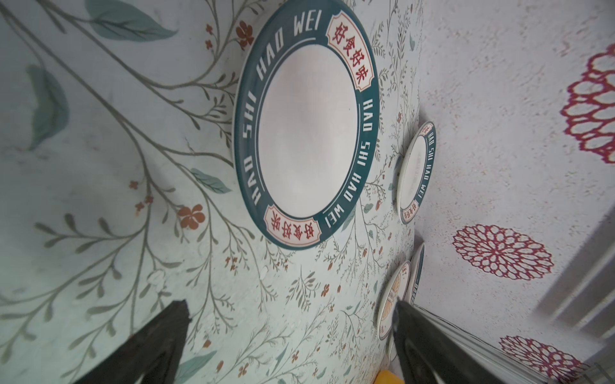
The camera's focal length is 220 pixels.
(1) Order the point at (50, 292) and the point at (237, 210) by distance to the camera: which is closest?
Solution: point at (50, 292)
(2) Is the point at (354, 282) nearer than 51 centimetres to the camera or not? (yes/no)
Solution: yes
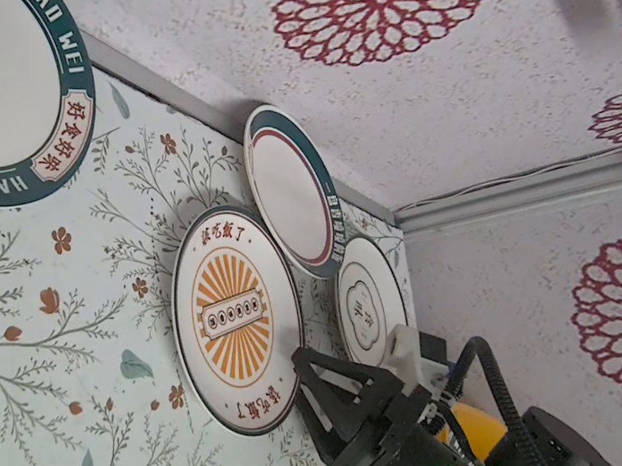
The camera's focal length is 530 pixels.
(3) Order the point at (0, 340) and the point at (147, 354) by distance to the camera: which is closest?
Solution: point at (0, 340)
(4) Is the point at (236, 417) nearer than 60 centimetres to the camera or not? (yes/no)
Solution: yes
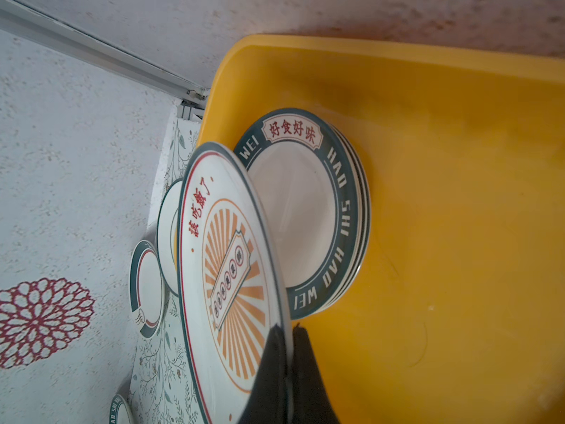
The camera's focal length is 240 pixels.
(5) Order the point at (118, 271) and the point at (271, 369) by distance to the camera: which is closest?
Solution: point at (271, 369)
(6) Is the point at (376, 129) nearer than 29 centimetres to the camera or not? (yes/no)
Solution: yes
